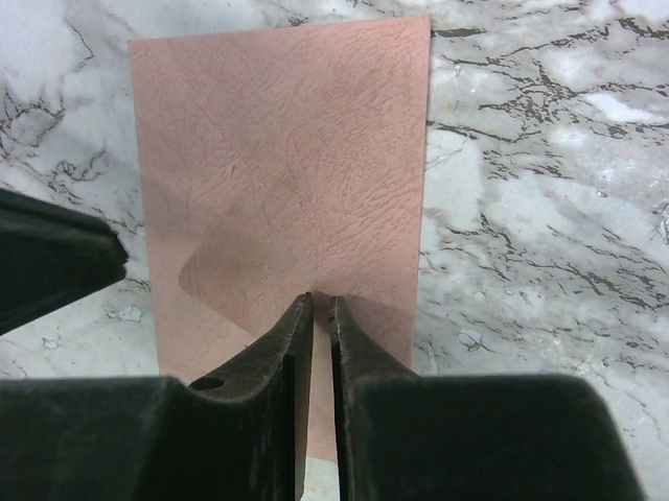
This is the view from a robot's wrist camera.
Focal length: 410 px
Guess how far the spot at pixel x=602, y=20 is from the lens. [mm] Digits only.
112
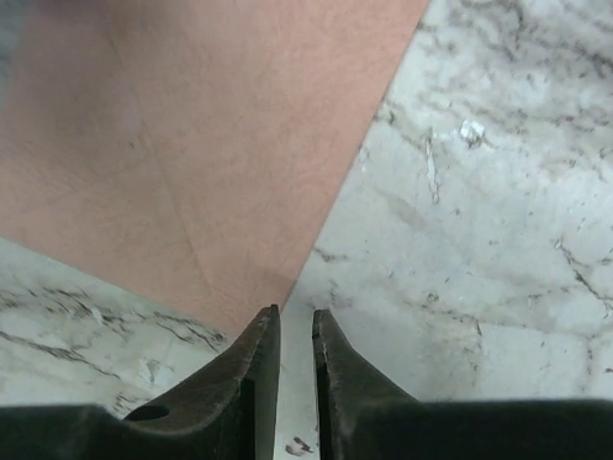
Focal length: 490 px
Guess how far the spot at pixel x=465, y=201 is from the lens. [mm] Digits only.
160
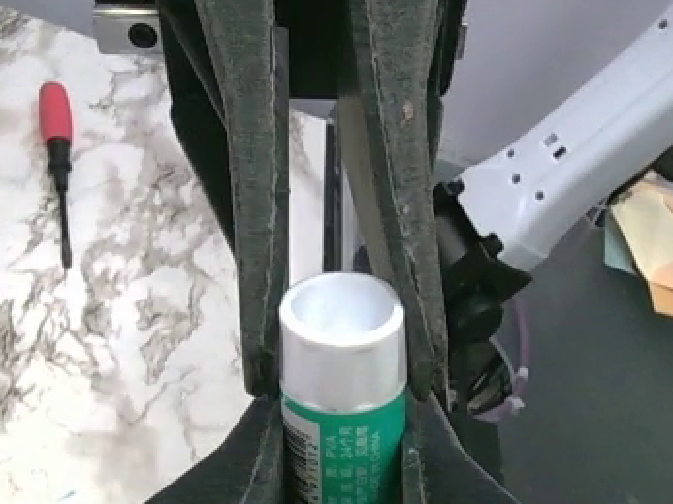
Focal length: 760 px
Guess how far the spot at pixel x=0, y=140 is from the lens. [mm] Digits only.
569
